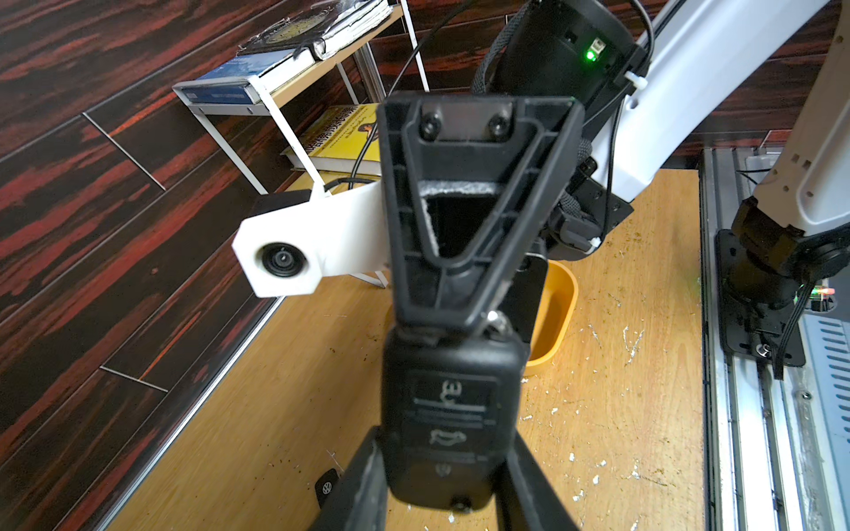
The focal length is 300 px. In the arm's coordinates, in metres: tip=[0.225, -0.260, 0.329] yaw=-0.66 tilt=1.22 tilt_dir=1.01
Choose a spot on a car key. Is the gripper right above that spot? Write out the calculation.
Car key: pixel (448, 422)
Spot straight below the gripper: (435, 436)
Offset right in the picture ≈ 0.009 m
Offset up in the picture ≈ -0.003 m
Picture right, in the arm's axes = (cos(yaw), sin(yaw)) = (cos(-0.66), sin(-0.66)) = (0.790, -0.613)
Picture up, in the arm's axes = (-sin(yaw), cos(yaw)) = (0.613, 0.790)
Move = offset right * picture right + offset up * picture up = 0.009 * (0.790, -0.613) + (-0.003) * (0.613, 0.790) = (0.005, -0.008) m
New position = tip + move = (0.225, -0.260) + (0.005, -0.008) = (0.230, -0.268) m
Distance to move = sqrt(0.005^2 + (-0.008)^2) = 0.009 m
Lined up (within 0.02 m)? 0.009 < 0.02, so yes
